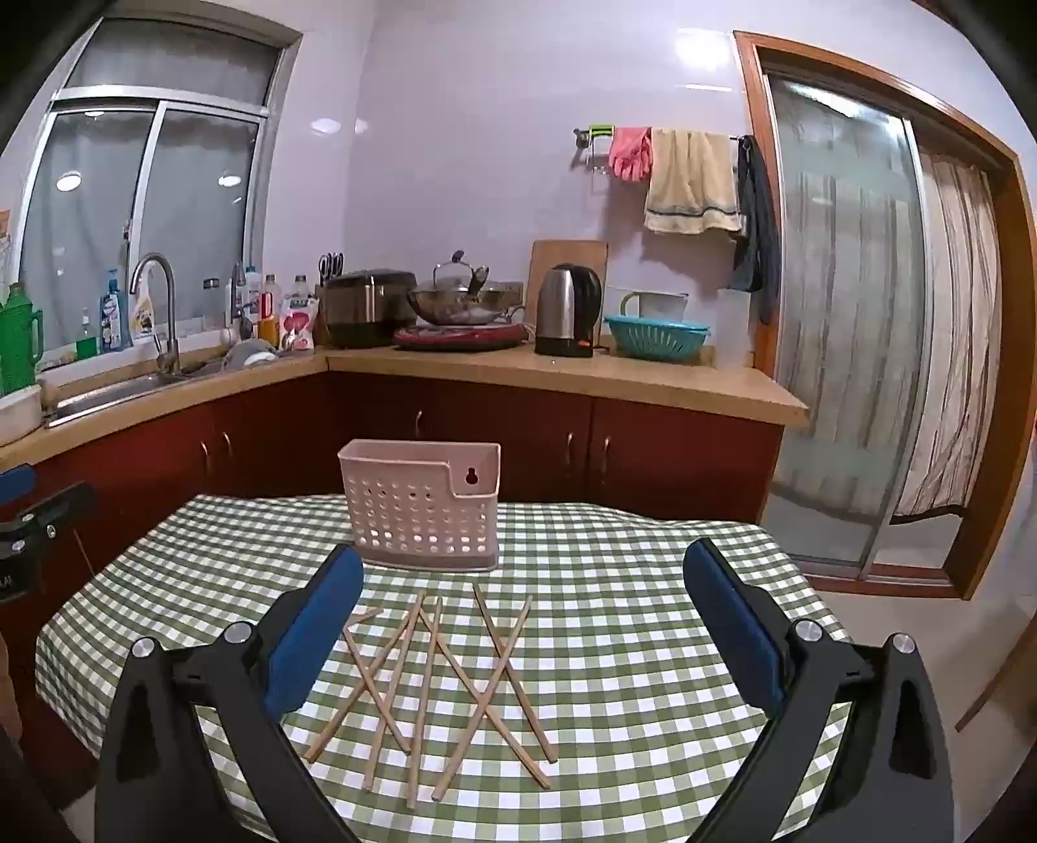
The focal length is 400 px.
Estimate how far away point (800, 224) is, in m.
1.05
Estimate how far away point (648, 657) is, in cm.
32.8
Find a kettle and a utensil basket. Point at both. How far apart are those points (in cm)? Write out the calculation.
Kettle: at (570, 294), depth ≈ 90.4 cm
Utensil basket: at (422, 502), depth ≈ 42.8 cm
Difference across the image ≈ 47.2 cm
Depth difference = 90.4 − 42.8 = 47.6 cm
Straight-line distance = √(difference across the image² + depth difference²) = √(47.2² + 47.6²) = 67.0 cm
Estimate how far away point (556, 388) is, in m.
0.75
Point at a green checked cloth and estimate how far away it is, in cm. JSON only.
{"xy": [646, 718], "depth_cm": 25.9}
